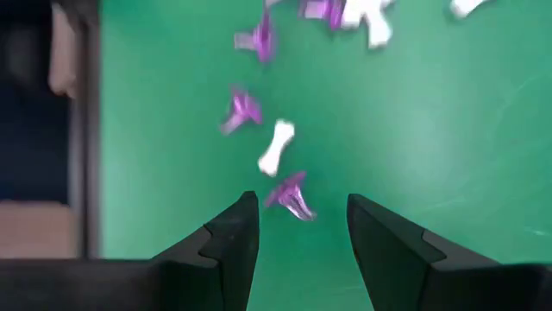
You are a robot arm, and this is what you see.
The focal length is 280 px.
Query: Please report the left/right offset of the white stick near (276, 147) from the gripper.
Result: left by 1.1 cm
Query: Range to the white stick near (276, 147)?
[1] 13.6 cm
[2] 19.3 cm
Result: [1] 13.6 cm
